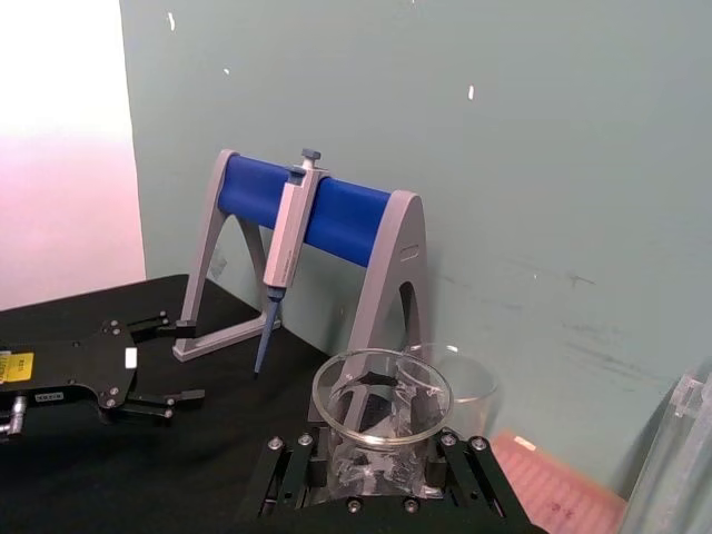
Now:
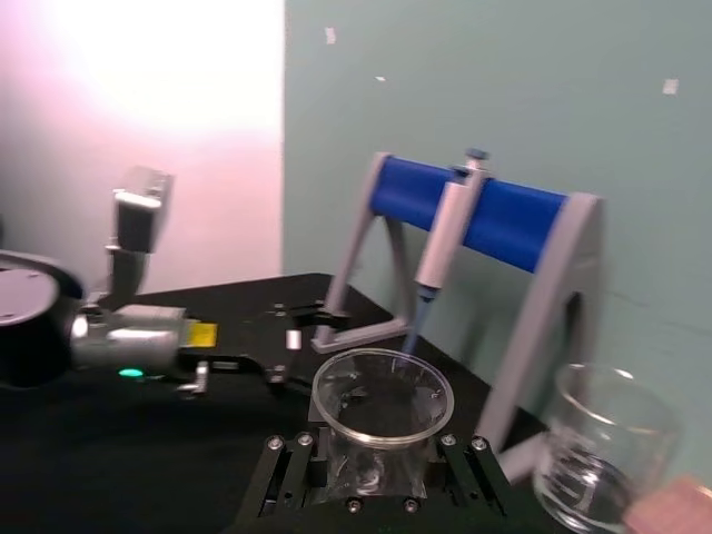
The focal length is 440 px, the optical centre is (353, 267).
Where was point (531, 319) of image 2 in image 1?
[366, 311]
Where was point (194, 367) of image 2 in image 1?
[10, 405]
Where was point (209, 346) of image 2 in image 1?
[24, 379]
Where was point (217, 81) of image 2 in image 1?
[41, 66]
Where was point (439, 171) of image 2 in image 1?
[280, 170]
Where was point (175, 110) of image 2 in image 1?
out of view
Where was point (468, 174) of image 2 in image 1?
[302, 174]
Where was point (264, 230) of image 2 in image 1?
[119, 232]
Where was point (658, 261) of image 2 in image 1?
[474, 248]
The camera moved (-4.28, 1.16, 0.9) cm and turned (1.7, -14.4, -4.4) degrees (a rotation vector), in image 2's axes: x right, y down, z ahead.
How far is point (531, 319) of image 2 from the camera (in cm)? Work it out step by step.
In image 1: (366, 311)
Lens distortion: small
Without the rotation = (366, 311) rotated by (-1.7, 14.4, 4.4) degrees = (476, 332)
Parallax in x = 476 − 531 = -55 px
Pixels from centre = 476 − 353 = 123 px
Depth = (focal length × move right − pixels from centre × move ahead) ÷ parallax = (440 × (-4.28) − 123 × 0.9) ÷ (-55) = (-1883.2 − 110.7) ÷ (-55) = -1993.9 ÷ (-55) = 36.3 cm
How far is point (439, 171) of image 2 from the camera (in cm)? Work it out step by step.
In image 1: (280, 170)
Lens distortion: small
Without the rotation = (280, 170) rotated by (-1.7, 14.4, 4.4) degrees = (398, 183)
Parallax in x = 398 − 439 = -41 px
Pixels from centre = 398 − 353 = 45 px
Depth = (focal length × move right − pixels from centre × move ahead) ÷ parallax = (440 × (-4.28) − 45 × 0.9) ÷ (-41) = (-1883.2 − 40.5) ÷ (-41) = -1923.7 ÷ (-41) = 46.9 cm
